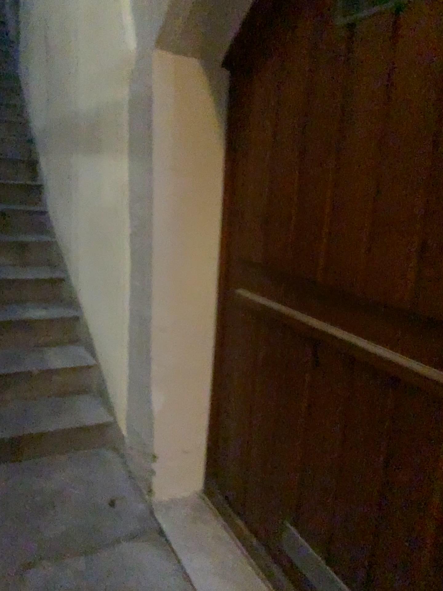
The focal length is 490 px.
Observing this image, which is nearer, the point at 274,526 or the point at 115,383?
the point at 274,526

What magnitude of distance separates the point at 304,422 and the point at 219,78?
1.19 meters

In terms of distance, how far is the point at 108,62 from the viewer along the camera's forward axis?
2.06 meters

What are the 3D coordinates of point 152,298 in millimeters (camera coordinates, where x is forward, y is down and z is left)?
(1812, 32, 251)

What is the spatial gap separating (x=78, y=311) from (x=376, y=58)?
2173mm

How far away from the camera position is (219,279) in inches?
72.8

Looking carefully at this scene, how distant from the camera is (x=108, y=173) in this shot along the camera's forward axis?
7.06 ft

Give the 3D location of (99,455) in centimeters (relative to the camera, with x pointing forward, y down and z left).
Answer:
(228, 77, 56)

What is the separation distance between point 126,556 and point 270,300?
1023 mm

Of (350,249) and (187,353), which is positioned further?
(187,353)

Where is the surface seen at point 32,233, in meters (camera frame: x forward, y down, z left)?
(3.47, -0.39, 1.33)

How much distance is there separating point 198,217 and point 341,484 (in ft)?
3.31

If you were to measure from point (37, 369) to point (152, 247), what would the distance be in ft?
4.00

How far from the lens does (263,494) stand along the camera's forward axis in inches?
64.0

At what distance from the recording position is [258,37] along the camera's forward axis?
1566mm

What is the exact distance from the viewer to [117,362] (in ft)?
7.45

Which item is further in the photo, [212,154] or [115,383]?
[115,383]

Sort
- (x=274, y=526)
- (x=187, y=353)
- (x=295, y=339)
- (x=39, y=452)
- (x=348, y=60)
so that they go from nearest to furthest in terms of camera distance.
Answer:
(x=348, y=60), (x=295, y=339), (x=274, y=526), (x=187, y=353), (x=39, y=452)

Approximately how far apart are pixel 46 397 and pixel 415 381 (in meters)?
1.97

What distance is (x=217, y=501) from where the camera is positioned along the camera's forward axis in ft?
6.34

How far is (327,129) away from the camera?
1.27 m

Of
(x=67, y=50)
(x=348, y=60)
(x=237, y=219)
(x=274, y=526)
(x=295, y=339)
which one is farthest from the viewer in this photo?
(x=67, y=50)

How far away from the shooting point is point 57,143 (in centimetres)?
312
